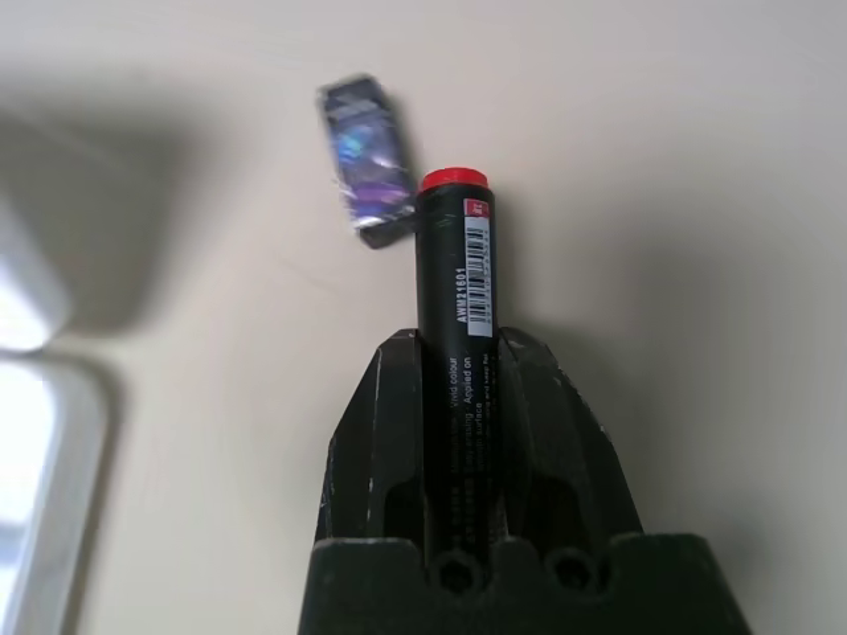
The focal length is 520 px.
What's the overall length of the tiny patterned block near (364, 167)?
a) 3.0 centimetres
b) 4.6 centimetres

b)

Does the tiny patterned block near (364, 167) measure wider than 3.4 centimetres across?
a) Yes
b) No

b)

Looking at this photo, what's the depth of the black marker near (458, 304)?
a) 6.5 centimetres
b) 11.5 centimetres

b)

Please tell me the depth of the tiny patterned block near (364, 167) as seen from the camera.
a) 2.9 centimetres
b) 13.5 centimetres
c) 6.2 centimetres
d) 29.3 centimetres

b)

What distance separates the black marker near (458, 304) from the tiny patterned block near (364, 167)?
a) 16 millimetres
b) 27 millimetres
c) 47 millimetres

c)

